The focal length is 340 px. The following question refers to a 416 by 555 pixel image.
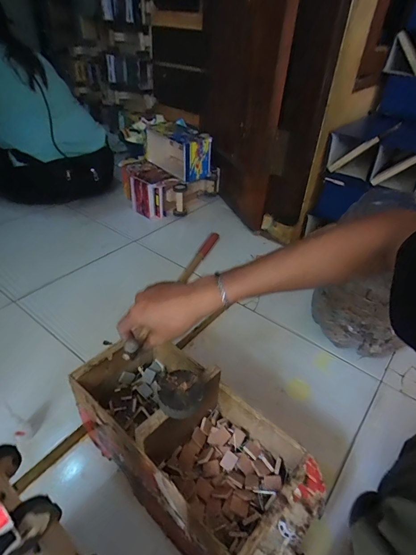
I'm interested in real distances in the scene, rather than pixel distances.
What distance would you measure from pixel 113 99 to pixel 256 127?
3.699 feet

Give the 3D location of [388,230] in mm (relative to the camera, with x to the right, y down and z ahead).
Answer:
(192, -50, 363)

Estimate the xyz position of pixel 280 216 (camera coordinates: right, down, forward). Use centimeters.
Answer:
(24.7, -20.8, 117.0)

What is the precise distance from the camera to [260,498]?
1.555ft

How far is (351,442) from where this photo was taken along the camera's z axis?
66.2 centimetres

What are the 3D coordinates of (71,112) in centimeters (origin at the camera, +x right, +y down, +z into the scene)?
(-45.1, -54.4, 112.8)

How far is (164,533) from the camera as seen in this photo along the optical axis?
1.685 ft

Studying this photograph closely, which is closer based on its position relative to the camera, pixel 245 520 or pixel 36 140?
pixel 245 520

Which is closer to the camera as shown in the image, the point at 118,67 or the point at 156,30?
the point at 156,30

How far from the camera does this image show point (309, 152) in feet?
3.177

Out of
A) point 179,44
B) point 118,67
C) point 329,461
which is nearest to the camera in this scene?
point 329,461

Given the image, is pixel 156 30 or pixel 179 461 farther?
pixel 156 30

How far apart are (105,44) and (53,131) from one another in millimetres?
882

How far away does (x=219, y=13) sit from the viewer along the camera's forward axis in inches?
42.16

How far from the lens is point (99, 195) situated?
4.141 feet

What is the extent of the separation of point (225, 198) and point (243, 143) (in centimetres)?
25.3

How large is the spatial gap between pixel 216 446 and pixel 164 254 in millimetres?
656

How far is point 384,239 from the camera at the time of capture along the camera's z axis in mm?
361

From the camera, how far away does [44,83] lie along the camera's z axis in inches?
42.69

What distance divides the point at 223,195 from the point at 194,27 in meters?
0.608

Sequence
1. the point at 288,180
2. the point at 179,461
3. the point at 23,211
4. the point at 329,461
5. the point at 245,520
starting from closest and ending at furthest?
the point at 245,520 < the point at 179,461 < the point at 329,461 < the point at 288,180 < the point at 23,211

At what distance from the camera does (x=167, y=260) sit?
1033 mm

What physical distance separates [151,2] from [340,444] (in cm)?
164.1
